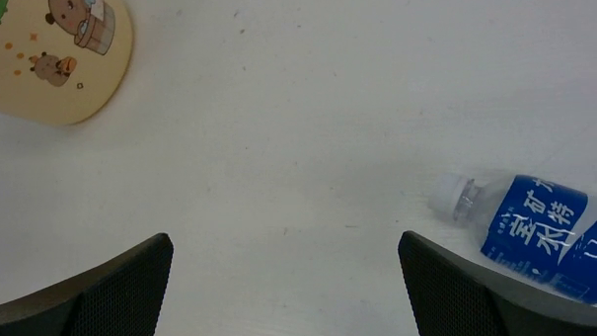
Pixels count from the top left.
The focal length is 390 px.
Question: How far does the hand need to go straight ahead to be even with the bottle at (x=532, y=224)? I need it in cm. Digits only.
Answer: 4.8

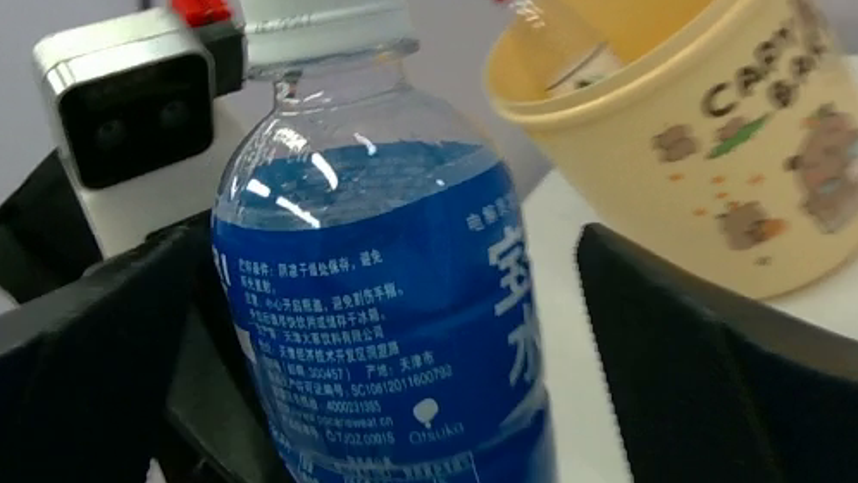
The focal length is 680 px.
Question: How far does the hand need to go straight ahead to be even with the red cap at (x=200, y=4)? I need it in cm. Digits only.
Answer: 8.9

